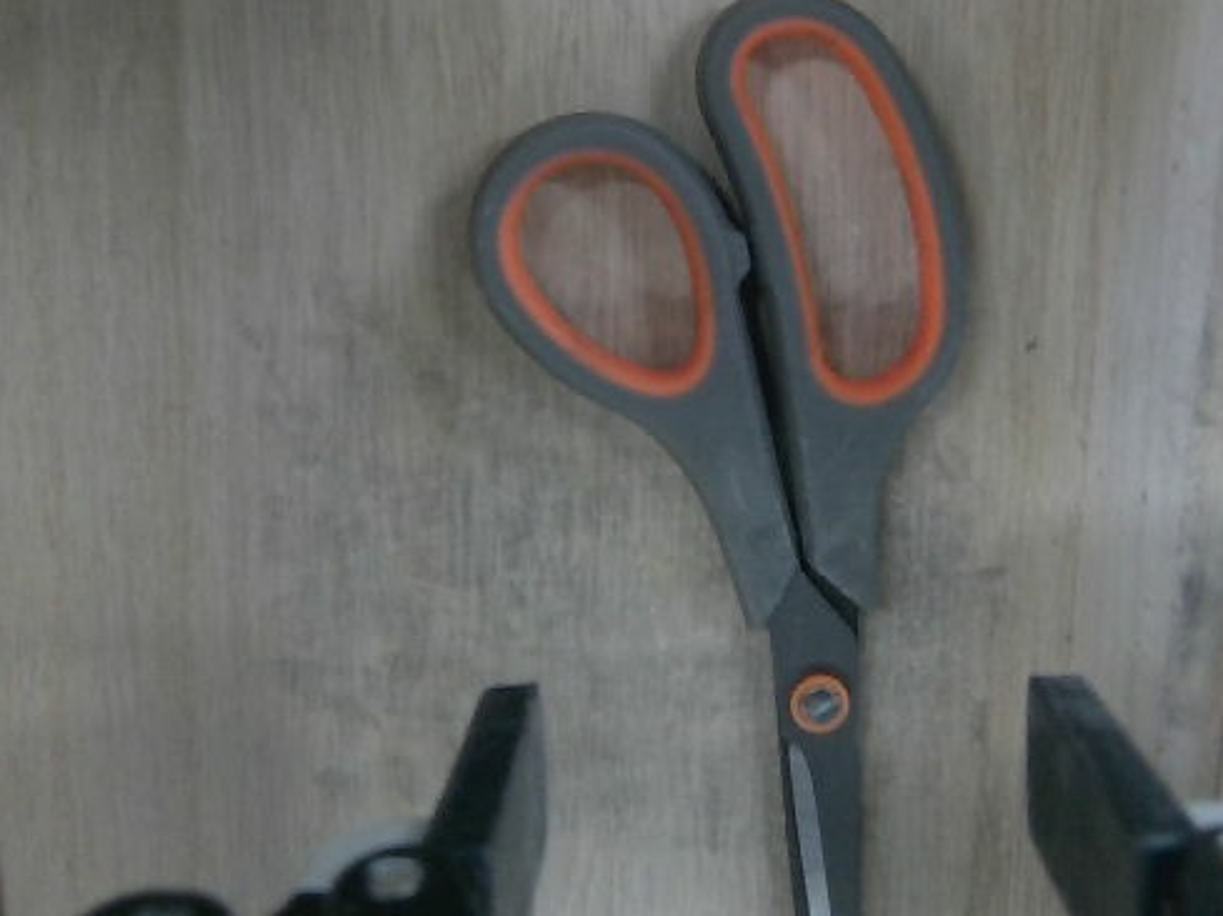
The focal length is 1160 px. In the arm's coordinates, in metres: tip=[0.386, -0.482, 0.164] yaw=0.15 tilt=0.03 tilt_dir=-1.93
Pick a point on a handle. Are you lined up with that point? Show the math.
Handle: at (844, 426)
Where the gripper would land: (770, 624)
Gap right in the picture ≈ 0.012 m
Gap up in the picture ≈ 0.035 m
Picture right, in the arm's axes = (cos(yaw), sin(yaw)) = (cos(0.15), sin(0.15)) = (0.989, 0.149)
Picture up, in the arm's axes = (-sin(yaw), cos(yaw)) = (-0.149, 0.989)
Move = gap right · picture right + gap up · picture up = 0.012 · (0.989, 0.149) + 0.035 · (-0.149, 0.989) = (0.007, 0.036) m
Target = tip + move = (0.386, -0.482) + (0.007, 0.036) = (0.393, -0.446) m
Distance to move = √(0.007² + 0.036²) = 0.037 m
Lined up (within 0.02 m)? 0.037 ≥ 0.02, so no
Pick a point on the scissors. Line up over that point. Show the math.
Scissors: at (781, 439)
Where the gripper would land: (770, 624)
Gap right in the picture ≈ 0.002 m
Gap up in the picture ≈ 0.032 m
Picture right, in the arm's axes = (cos(yaw), sin(yaw)) = (cos(0.15), sin(0.15)) = (0.989, 0.149)
Picture up, in the arm's axes = (-sin(yaw), cos(yaw)) = (-0.149, 0.989)
Move = gap right · picture right + gap up · picture up = 0.002 · (0.989, 0.149) + 0.032 · (-0.149, 0.989) = (-0.003, 0.032) m
Target = tip + move = (0.386, -0.482) + (-0.003, 0.032) = (0.383, -0.450) m
Distance to move = √((-0.003)² + 0.032²) = 0.032 m
Lined up already (within 0.02 m)? 0.032 ≥ 0.02, so no
